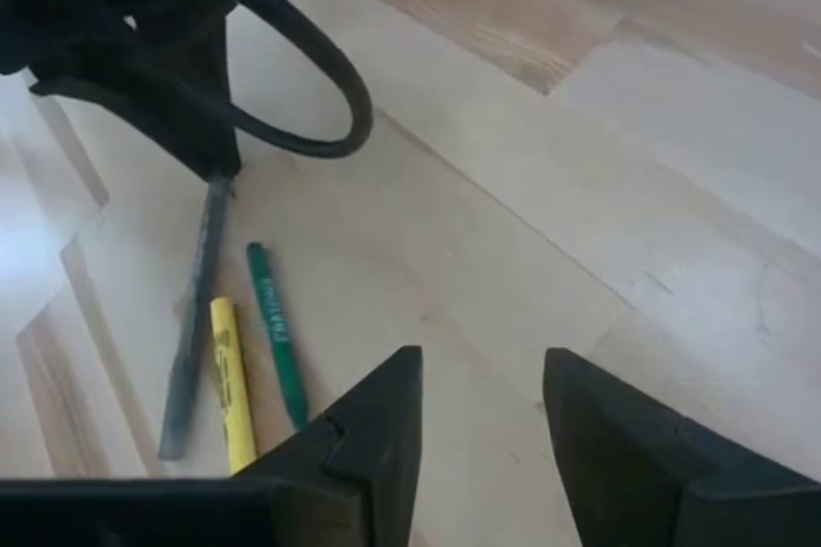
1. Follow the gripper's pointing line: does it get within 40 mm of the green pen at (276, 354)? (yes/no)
No
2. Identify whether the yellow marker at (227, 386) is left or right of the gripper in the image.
Left
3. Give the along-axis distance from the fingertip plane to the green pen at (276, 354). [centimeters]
9.4 cm
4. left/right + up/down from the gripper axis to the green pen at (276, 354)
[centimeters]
Left 7.3 cm, then down 4.9 cm
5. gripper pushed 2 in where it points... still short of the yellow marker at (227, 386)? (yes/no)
Yes
